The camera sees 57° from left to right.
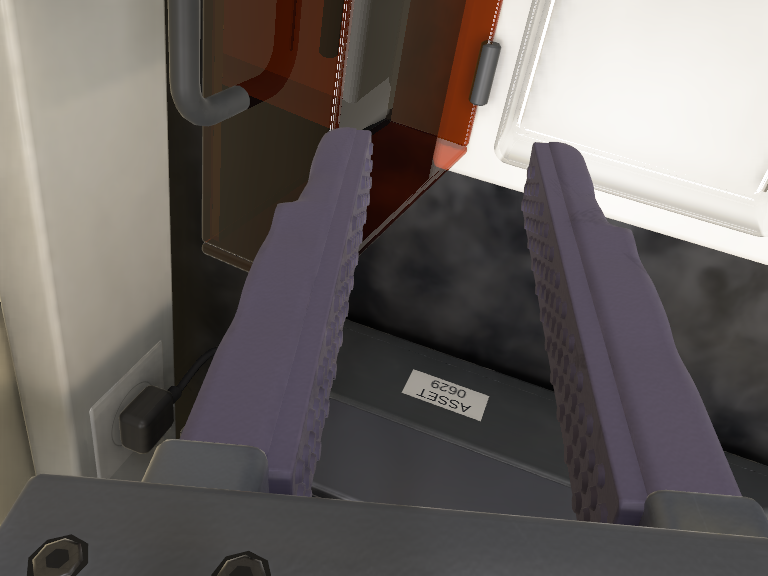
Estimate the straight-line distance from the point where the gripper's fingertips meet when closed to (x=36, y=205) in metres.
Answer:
0.28

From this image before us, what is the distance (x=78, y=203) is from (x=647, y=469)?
0.37m

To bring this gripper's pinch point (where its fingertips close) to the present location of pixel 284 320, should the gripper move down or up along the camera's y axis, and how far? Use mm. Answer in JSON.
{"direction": "down", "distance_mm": 32}

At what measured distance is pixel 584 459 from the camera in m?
0.09

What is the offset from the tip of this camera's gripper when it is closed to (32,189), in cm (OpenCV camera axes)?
(-19.2, -2.2, 19.1)

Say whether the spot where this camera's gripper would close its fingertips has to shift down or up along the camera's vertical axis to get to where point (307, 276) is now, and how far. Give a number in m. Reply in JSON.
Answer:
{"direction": "down", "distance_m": 0.026}

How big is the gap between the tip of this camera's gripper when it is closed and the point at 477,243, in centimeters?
30.8

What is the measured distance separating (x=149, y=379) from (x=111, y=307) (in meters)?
0.10

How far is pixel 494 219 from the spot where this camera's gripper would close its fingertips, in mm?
297

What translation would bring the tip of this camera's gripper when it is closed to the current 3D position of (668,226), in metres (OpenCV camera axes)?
(0.129, -0.003, 0.193)

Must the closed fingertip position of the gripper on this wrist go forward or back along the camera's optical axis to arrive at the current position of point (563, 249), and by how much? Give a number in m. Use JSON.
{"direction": "back", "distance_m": 0.044}

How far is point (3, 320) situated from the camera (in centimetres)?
42.3

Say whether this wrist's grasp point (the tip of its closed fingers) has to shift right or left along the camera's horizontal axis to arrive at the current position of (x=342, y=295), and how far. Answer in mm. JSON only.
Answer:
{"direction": "left", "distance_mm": 22}

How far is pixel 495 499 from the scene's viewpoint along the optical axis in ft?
1.35

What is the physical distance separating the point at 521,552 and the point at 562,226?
0.257 ft

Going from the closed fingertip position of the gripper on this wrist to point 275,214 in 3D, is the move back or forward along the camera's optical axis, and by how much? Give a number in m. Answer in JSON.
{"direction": "back", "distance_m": 0.039}

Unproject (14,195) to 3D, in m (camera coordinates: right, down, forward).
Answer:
(-0.189, -0.047, 0.361)

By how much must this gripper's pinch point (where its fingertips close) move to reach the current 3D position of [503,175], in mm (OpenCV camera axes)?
(48, -32, 209)

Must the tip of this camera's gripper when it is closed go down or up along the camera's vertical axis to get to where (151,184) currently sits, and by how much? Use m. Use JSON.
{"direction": "up", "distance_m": 0.039}

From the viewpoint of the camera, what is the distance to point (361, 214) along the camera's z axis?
144 mm
